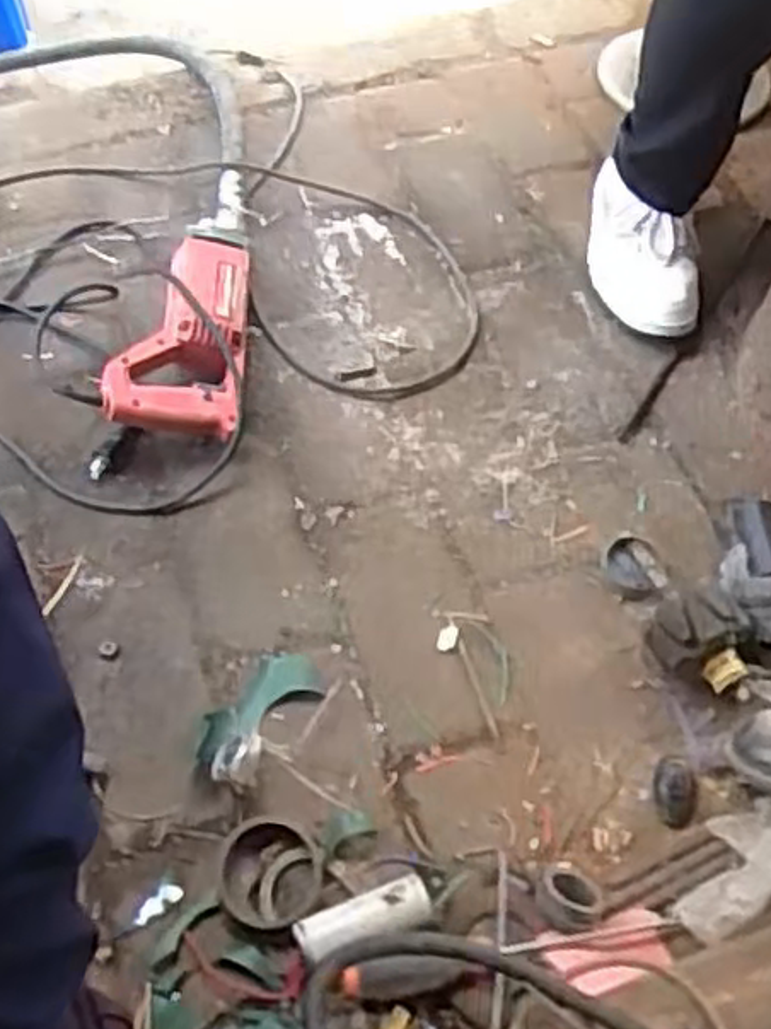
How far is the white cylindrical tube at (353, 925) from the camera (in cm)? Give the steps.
Edges: (296, 942), (430, 895)
Real size ≈ 10.5 cm
Apparent size = √((430 - 296)² + (942 - 895)²) = 142 px
Focal length ≈ 1080 px
Depth = focal length · real size / apparent size = 1080 · 10.5 / 142 = 79.9 cm
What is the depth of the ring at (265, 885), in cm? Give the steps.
Edges: (270, 817), (270, 936)
Real size ≈ 9.1 cm
Apparent size = 936 - 817 = 119 px
Depth = focal length · real size / apparent size = 1080 · 9.1 / 119 = 82.6 cm
